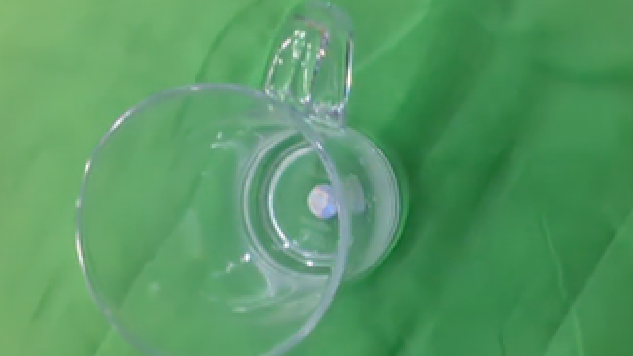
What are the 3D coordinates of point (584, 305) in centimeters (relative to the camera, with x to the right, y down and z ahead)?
(11.6, 5.5, 37.6)

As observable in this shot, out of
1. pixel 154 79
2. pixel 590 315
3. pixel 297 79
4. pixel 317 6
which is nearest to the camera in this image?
pixel 297 79

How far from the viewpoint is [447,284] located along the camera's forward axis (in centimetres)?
39.3

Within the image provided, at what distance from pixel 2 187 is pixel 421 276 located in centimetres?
21.2

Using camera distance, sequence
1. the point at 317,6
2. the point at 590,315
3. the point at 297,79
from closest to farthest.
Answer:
the point at 297,79 → the point at 590,315 → the point at 317,6

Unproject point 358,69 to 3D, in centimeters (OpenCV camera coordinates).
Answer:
(1.9, -4.9, 40.0)

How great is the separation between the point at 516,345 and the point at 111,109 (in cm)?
22.0

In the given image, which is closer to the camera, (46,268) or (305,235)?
(305,235)

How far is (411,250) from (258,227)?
0.238 feet

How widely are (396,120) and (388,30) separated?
0.133 ft

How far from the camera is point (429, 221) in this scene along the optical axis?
0.40 m

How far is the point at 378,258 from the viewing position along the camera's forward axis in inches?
15.74

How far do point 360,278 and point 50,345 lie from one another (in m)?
0.16

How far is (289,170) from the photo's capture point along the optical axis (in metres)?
0.41

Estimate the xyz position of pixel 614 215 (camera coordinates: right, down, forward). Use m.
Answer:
(0.127, 0.016, 0.370)

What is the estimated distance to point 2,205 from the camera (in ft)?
1.50

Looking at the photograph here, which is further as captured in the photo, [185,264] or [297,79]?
[185,264]

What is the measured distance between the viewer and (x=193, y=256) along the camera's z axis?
0.42m

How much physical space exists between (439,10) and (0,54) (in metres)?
0.22

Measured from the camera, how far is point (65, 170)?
0.45 meters

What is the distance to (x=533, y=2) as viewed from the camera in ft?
1.23

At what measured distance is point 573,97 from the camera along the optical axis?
373 millimetres
